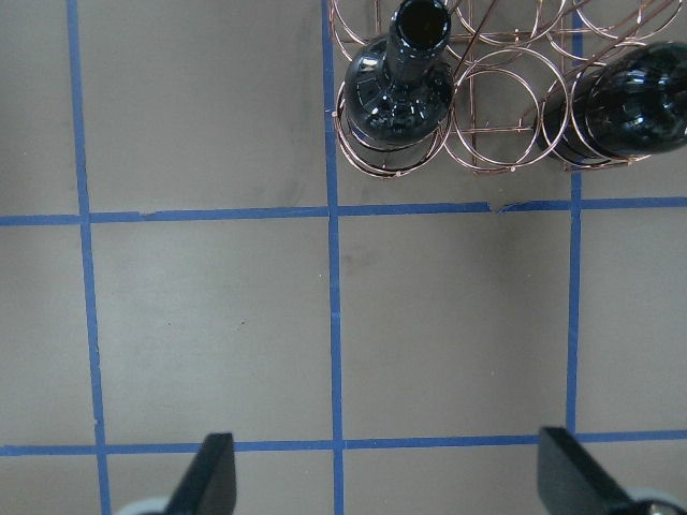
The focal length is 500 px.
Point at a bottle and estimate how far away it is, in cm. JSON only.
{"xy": [399, 83], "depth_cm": 28.5}
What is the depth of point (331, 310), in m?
0.496
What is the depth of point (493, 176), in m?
0.482
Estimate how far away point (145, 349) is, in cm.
50.1
